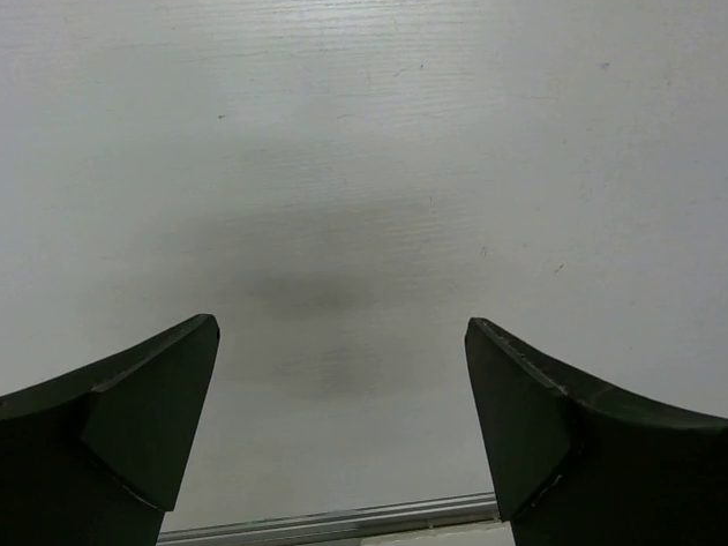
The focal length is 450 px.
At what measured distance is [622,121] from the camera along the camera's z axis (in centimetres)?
26.0

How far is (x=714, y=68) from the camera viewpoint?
0.832 ft

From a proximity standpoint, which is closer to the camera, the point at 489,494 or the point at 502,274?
the point at 502,274

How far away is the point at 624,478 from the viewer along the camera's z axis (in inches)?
2.44

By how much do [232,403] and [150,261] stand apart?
10.9 centimetres

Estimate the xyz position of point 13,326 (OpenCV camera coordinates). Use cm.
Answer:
(-21.3, 3.2, 26.8)

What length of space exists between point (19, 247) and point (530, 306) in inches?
12.20

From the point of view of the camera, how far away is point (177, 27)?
0.221 metres

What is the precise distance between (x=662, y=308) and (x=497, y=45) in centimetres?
20.7

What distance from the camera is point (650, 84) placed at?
0.832 feet

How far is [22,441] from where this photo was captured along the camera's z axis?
0.208 feet

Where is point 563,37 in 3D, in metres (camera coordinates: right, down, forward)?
(0.106, -0.125, 0.240)

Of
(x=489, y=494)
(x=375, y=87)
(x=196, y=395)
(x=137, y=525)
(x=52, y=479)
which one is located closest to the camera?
(x=52, y=479)

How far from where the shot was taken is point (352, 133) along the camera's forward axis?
24.8 centimetres

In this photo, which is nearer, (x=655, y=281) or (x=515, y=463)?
(x=515, y=463)

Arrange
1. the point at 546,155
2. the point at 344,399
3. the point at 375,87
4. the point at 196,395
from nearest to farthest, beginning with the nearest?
the point at 196,395, the point at 375,87, the point at 546,155, the point at 344,399

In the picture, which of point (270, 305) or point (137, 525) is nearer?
point (137, 525)

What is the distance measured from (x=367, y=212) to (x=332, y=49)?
88 millimetres

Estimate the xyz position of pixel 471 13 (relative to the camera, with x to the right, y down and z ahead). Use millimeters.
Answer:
(55, -133, 232)

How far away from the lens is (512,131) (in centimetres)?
25.6

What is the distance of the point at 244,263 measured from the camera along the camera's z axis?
268mm

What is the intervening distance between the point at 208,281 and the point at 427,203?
0.138 m

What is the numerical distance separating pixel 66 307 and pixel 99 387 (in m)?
0.222
